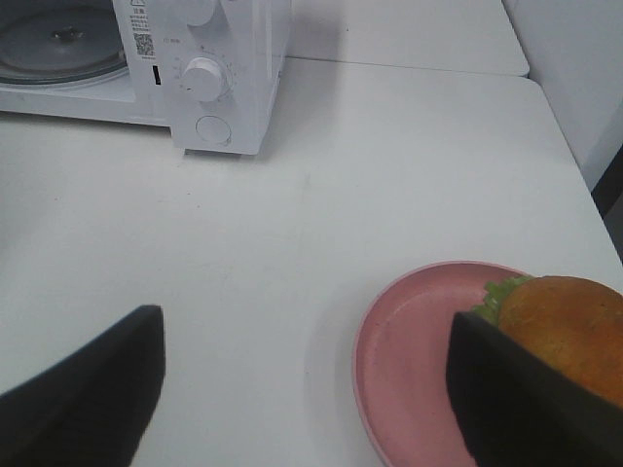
<question>How should the TCP move, along its own three axes, to reach the pink plate near column 419, row 361? Round it. Answer in a sentence.</question>
<answer>Relative to the gripper's fingertips, the pink plate near column 419, row 361 is positioned 9 cm right, 17 cm down and 21 cm forward.</answer>
<question>Side of the burger near column 569, row 332 with respect to the end effector: left or right? Answer in a sentence.</question>
<answer>Relative to the gripper, the burger near column 569, row 332 is on the right.</answer>
<question>What forward distance along the approach axis separates the fingertips from the burger near column 569, row 332? Round it. Answer in a sentence.</question>
<answer>The forward distance from the fingertips along the gripper's pointing direction to the burger near column 569, row 332 is 14 cm.</answer>
